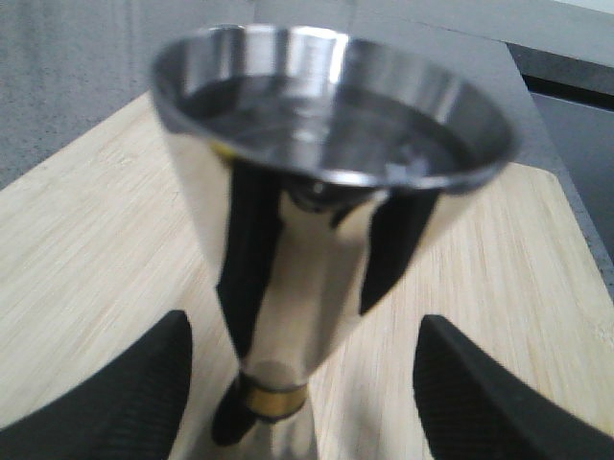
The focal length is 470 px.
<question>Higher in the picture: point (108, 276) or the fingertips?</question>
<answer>point (108, 276)</answer>
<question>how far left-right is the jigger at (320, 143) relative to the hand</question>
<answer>0.3 cm right</answer>
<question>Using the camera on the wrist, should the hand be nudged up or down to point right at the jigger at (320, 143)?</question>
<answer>up</answer>
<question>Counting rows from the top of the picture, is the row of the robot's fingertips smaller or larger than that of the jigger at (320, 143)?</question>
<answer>larger</answer>
